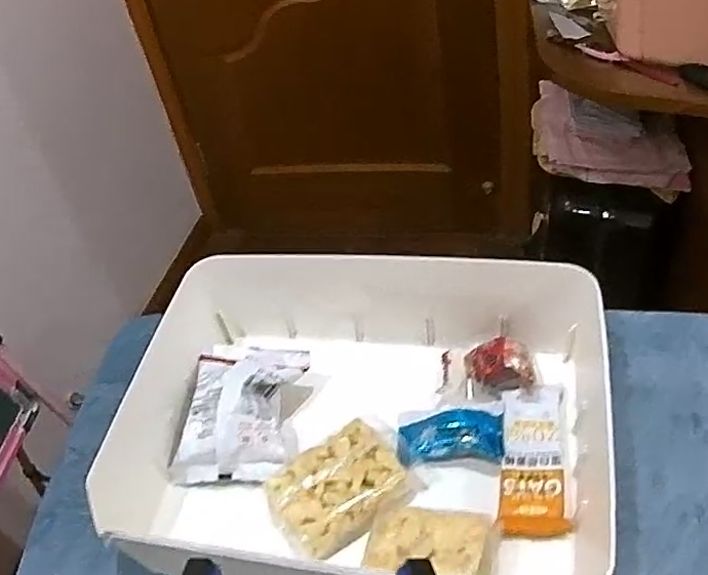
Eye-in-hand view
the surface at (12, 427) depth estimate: 0.69 m
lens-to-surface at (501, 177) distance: 1.56 m
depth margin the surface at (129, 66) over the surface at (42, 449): 0.29 m
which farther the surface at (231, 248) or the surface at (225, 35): the surface at (231, 248)
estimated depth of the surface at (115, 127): 1.39 m
